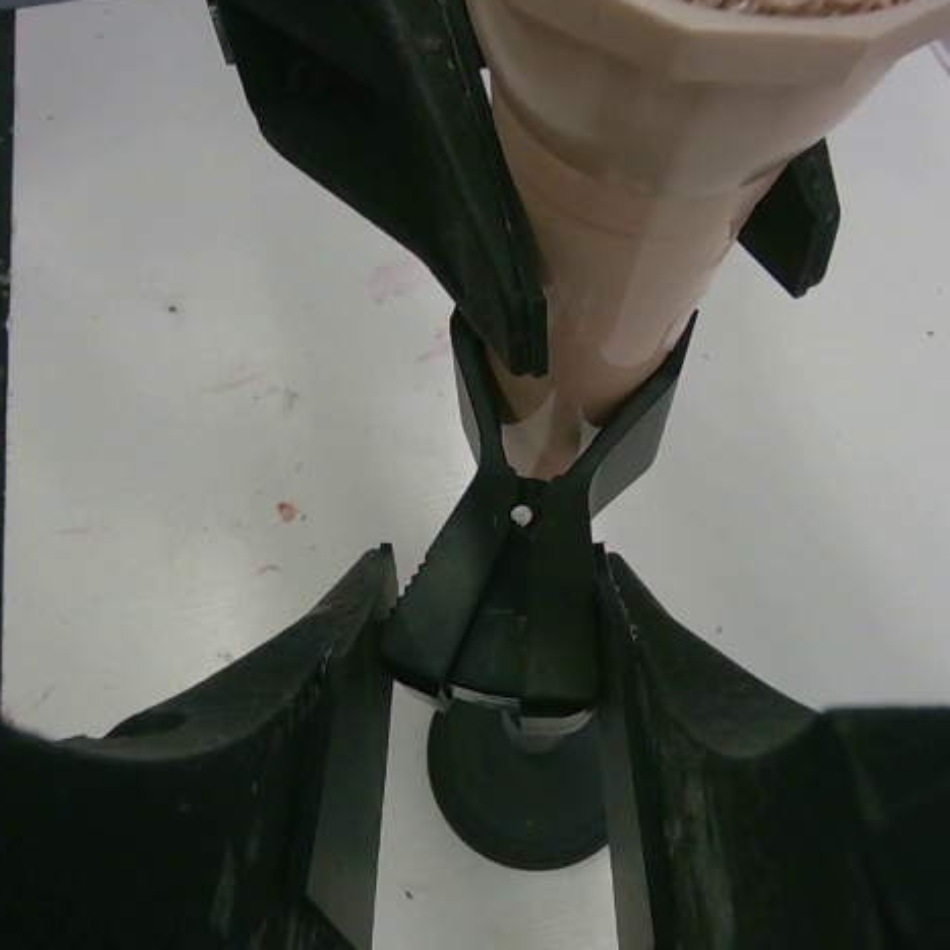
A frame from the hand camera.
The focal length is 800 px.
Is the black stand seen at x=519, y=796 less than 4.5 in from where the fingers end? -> No
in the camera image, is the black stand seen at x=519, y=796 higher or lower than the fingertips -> Lower
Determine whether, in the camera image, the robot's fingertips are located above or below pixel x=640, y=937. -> Above
